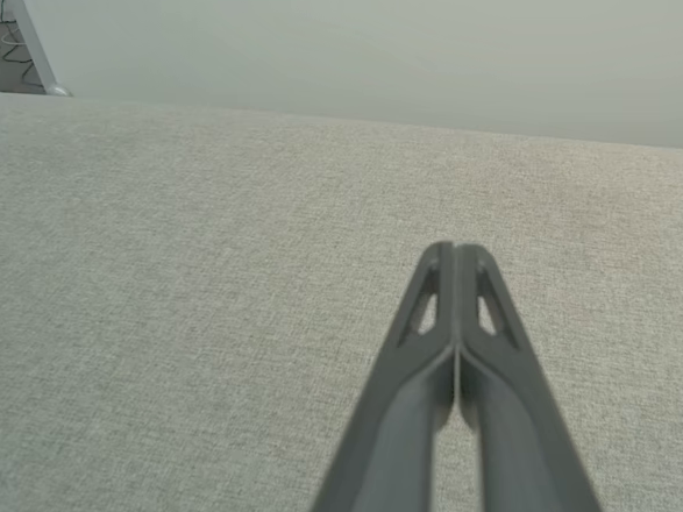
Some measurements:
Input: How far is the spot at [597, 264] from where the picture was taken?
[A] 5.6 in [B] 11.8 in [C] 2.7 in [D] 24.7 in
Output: B
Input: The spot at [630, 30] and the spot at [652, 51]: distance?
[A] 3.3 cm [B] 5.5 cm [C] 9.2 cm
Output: A
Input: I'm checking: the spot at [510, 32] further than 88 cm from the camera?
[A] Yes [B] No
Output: B
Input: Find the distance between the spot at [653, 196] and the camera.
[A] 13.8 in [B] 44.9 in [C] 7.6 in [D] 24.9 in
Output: A
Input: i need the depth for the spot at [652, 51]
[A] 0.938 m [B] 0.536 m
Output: B
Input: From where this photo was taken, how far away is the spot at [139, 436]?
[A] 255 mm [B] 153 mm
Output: A
